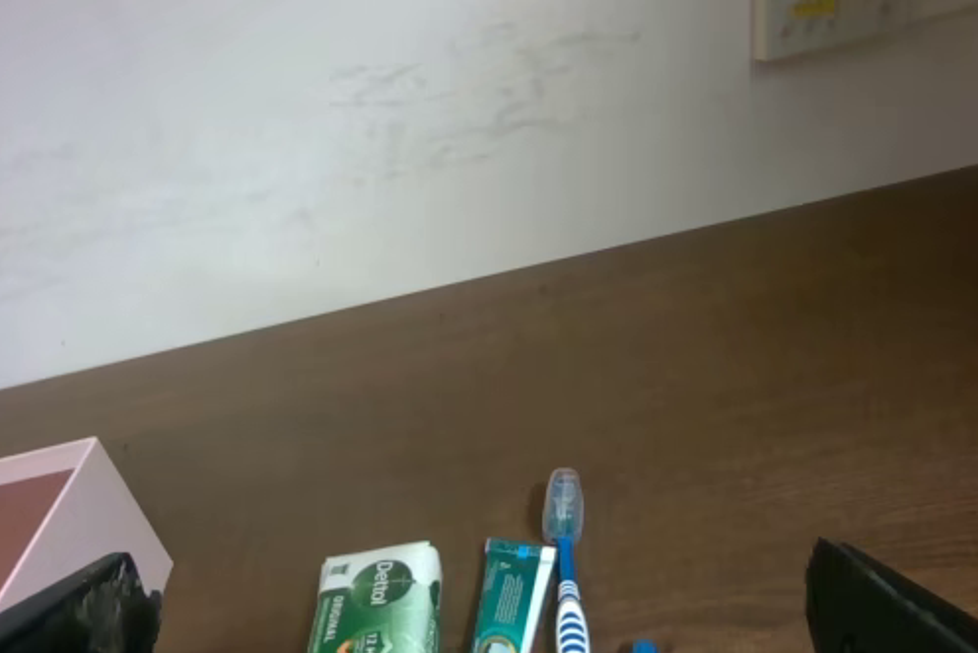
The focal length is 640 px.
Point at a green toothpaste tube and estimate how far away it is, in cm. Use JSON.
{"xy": [515, 582], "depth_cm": 28.7}
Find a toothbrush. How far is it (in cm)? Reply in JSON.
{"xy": [562, 509], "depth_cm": 31.0}
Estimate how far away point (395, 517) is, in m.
0.36
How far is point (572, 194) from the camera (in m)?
0.60
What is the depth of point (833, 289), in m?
0.48
